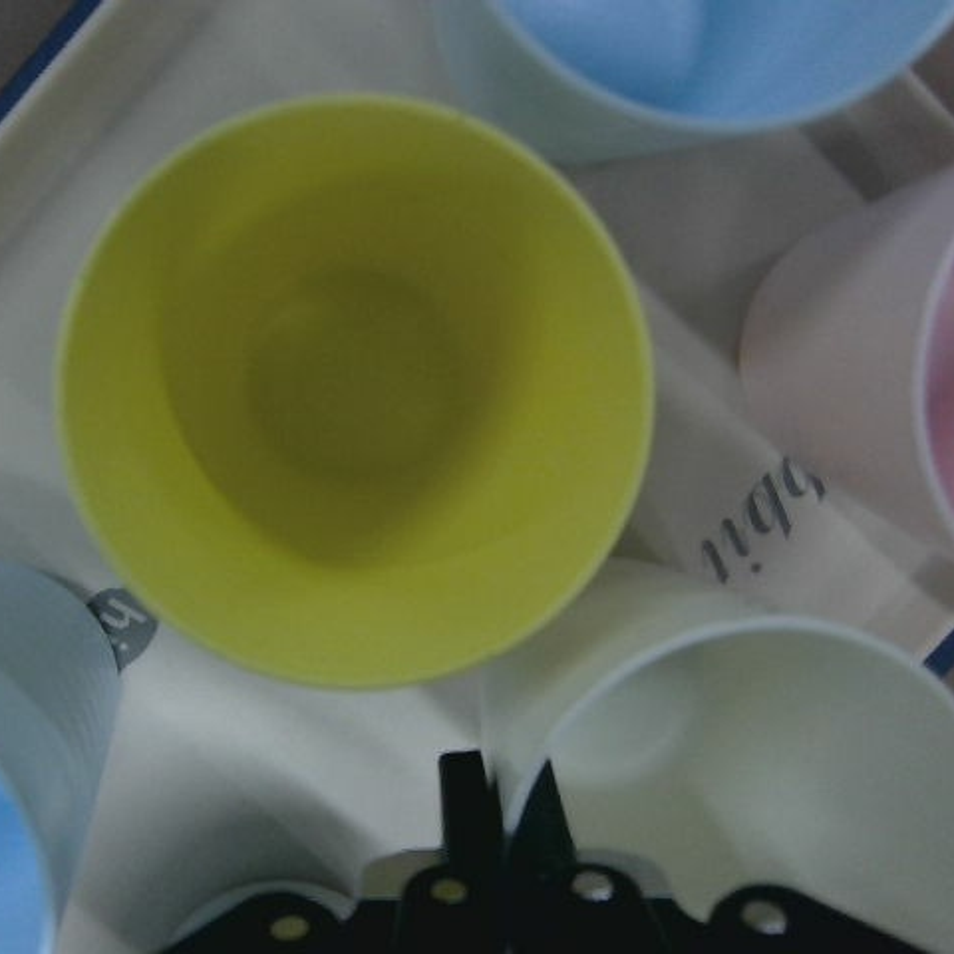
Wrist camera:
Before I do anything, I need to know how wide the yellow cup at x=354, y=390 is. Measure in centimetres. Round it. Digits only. 8
